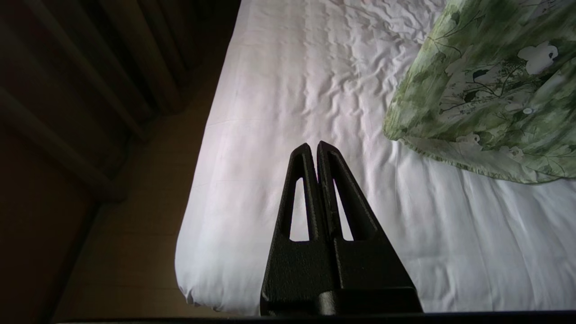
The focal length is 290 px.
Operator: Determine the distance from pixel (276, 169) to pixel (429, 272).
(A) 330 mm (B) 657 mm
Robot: A
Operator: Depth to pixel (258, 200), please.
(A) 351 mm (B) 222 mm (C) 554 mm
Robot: C
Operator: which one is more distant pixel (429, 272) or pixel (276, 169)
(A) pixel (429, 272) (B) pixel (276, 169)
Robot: B
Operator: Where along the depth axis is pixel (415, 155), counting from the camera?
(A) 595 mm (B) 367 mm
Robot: A
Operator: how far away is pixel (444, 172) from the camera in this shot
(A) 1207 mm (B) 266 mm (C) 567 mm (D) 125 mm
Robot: C
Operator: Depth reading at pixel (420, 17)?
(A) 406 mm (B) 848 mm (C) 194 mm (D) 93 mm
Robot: B
